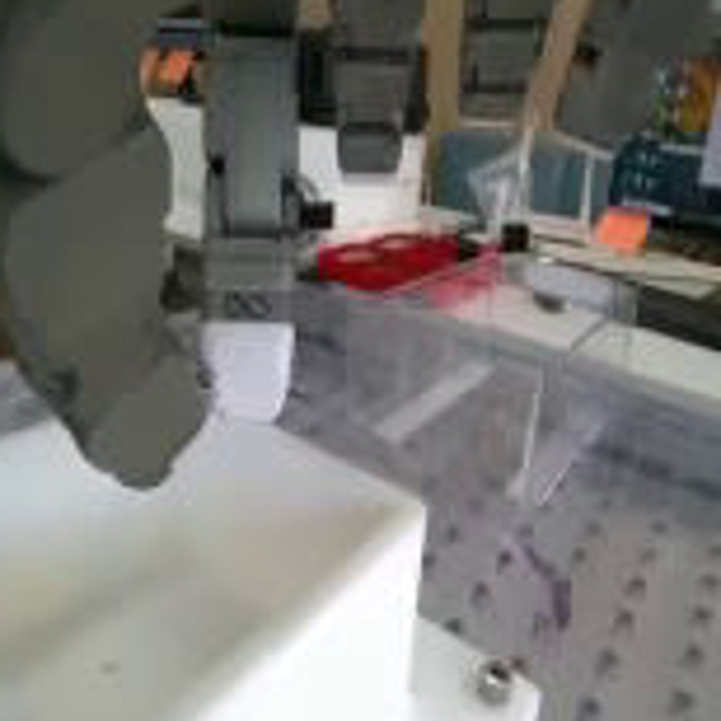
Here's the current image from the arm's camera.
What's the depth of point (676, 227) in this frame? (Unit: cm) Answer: ~103.8 cm
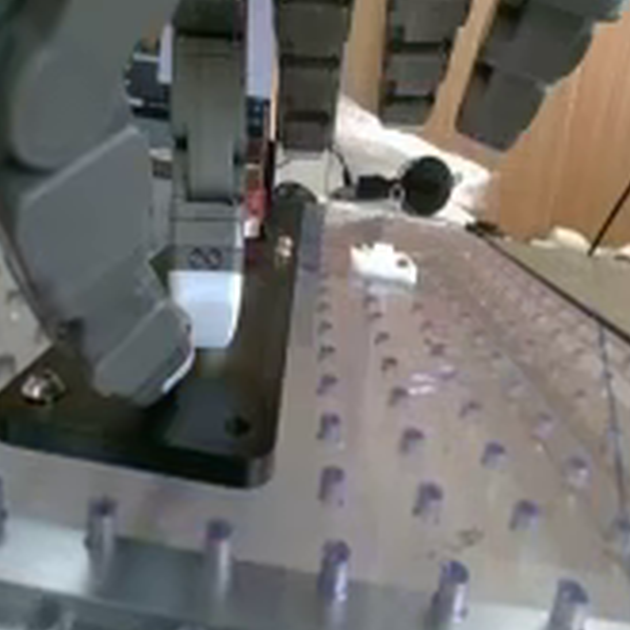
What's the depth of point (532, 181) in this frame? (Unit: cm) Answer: ~277.9 cm
